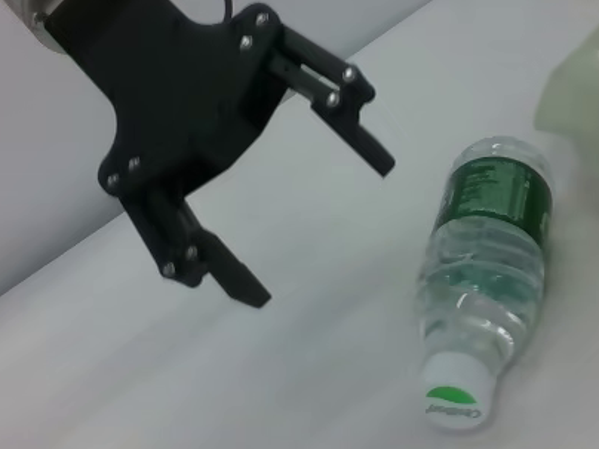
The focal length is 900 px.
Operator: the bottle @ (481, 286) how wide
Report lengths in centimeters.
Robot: roughly 5.8 centimeters
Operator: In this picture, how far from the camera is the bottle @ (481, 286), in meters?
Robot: roughly 0.408 meters
